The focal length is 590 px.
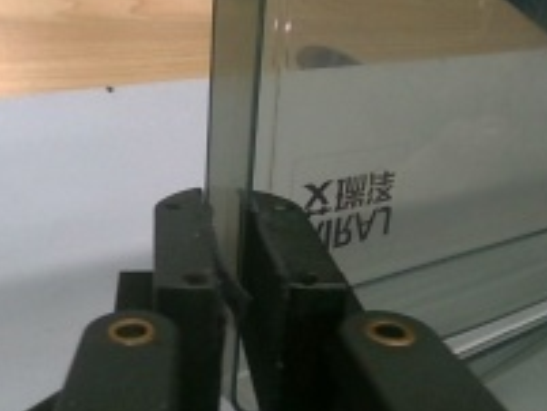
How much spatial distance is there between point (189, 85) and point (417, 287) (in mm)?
115

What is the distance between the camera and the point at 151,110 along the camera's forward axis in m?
0.209

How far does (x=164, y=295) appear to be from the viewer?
0.079 meters

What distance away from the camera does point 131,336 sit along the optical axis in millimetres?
72

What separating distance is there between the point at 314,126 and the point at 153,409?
81mm

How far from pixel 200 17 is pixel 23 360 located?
0.746 ft

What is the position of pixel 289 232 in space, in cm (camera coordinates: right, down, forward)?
(0.2, 0.4, 9.6)

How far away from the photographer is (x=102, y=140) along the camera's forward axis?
0.620 ft

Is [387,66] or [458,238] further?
[458,238]

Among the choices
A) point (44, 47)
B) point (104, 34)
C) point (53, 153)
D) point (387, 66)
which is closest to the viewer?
point (387, 66)

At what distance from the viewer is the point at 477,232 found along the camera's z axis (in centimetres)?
18.1

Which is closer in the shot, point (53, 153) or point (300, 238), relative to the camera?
point (300, 238)

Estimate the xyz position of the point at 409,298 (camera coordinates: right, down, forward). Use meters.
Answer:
(0.036, 0.025, 0.168)

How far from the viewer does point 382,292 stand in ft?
0.520

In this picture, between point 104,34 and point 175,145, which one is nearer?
point 175,145

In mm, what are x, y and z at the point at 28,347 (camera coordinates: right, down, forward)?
(-58, 34, 132)

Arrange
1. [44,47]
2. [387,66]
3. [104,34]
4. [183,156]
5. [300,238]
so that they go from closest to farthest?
1. [300,238]
2. [387,66]
3. [183,156]
4. [44,47]
5. [104,34]

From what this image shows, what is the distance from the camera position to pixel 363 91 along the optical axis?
13.5 cm

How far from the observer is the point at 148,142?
197mm

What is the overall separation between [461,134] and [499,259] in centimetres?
4.3

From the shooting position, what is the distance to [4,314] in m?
0.135

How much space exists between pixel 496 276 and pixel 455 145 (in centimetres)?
4.5
